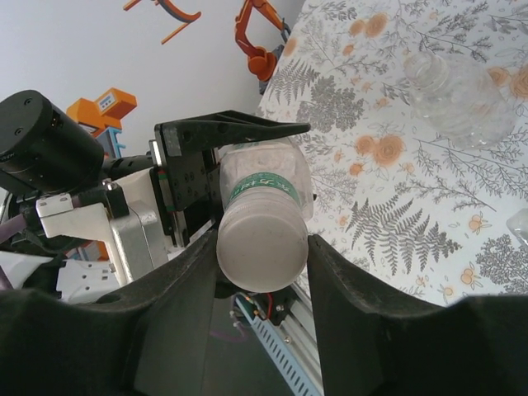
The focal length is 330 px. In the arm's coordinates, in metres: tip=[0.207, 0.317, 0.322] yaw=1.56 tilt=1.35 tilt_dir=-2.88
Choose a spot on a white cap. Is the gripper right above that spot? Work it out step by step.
White cap: at (262, 241)
Going straight down, the gripper lands at: (261, 238)
Gap right in the picture ≈ 0.011 m
Gap up in the picture ≈ -0.005 m
Picture right, in the arm's axes = (cos(yaw), sin(yaw)) = (cos(1.56), sin(1.56)) = (0.011, 1.000)
Picture up, in the arm's axes = (-sin(yaw), cos(yaw)) = (-1.000, 0.011)
Move = gap right · picture right + gap up · picture up = 0.011 · (0.011, 1.000) + (-0.005) · (-1.000, 0.011) = (0.005, 0.011) m
Target = tip + move = (0.207, 0.317) + (0.005, 0.011) = (0.212, 0.328) m
Length of the move = √(0.005² + 0.011²) = 0.012 m
Lined up (within 0.02 m)? 0.012 < 0.02, so yes
